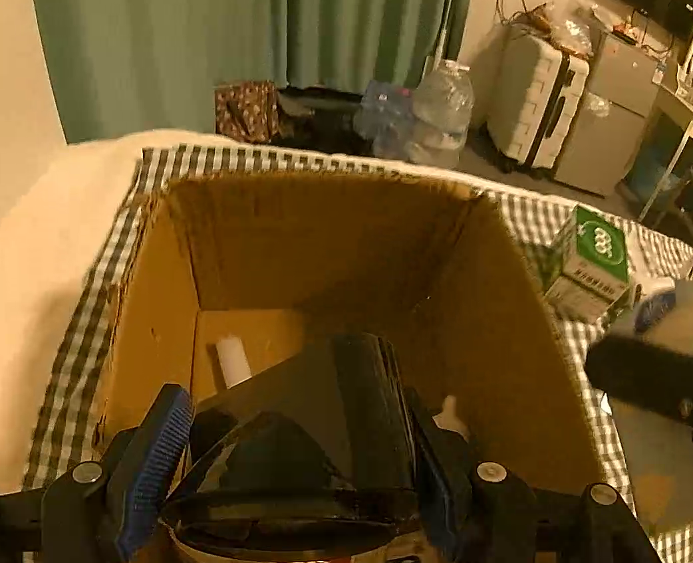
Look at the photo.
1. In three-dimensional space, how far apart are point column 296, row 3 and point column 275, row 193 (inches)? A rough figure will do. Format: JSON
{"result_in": 71}
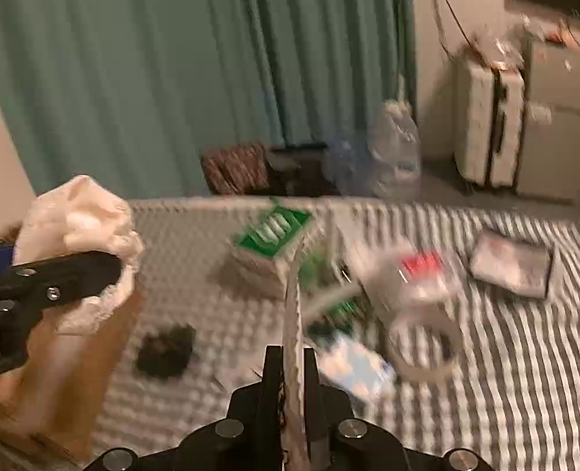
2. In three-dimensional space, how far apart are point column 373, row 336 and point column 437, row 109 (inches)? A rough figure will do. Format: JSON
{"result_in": 70}
